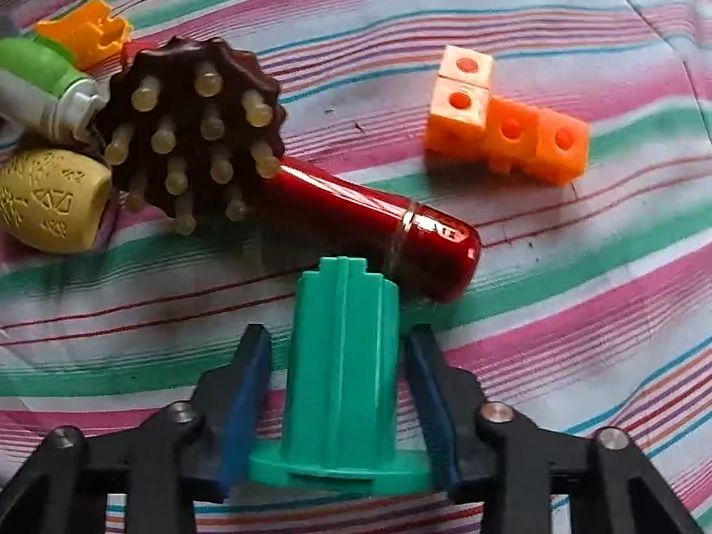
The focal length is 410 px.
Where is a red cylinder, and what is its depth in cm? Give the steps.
Position in the image: (379, 222)
Endpoints: (264, 182), (475, 272)
Size in pixels = sqrt((475 - 264)**2 + (272 - 182)**2) = 229 px
Physical size ~ 7.0 cm
Distance from the camera = focal length * physical size / size in pixels = 410 * 7.0 / 229 = 12.5 cm
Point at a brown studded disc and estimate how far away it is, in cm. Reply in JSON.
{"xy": [193, 135], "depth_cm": 11.6}
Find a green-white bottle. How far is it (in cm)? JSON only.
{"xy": [29, 82], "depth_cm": 12.7}
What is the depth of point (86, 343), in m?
0.13
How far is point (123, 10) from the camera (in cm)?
19.3
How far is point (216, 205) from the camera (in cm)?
13.0
